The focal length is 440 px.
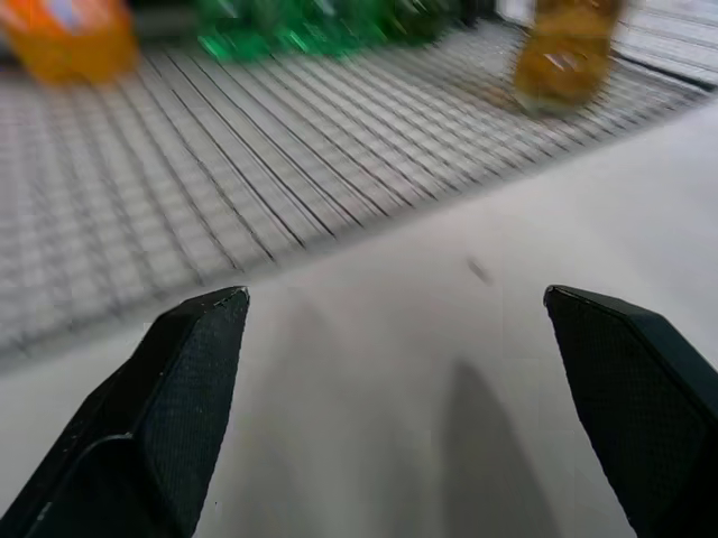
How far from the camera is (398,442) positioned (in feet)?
0.334

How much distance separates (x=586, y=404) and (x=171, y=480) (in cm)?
7.3

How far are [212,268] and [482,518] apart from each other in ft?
0.333

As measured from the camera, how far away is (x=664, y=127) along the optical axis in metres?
0.240

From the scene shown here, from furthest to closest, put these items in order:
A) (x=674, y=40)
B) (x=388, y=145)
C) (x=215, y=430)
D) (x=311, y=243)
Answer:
(x=674, y=40) → (x=388, y=145) → (x=311, y=243) → (x=215, y=430)

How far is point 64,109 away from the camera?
0.704 ft

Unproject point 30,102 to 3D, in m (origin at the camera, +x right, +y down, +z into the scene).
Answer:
(-0.163, -0.083, 0.216)

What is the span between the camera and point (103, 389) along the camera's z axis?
0.203 ft

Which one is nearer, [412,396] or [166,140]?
[412,396]

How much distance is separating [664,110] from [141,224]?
0.284 meters

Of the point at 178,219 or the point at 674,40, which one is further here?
the point at 674,40

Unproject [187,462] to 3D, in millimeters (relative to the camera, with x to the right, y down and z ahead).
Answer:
(-27, 30, 68)

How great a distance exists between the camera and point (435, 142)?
0.212 meters

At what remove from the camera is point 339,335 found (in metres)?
0.124

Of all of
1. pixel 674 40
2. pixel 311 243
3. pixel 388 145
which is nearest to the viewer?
pixel 311 243

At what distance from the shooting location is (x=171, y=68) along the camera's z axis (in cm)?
26.3

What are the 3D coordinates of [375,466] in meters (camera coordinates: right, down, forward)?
(0.003, 0.044, 0.097)

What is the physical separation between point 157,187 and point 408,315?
10.9cm

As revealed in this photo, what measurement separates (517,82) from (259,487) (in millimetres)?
245

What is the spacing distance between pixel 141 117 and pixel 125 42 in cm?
7.0

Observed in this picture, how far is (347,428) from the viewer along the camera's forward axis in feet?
0.339

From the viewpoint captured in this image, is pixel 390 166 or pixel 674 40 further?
pixel 674 40

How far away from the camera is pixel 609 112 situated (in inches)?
9.89
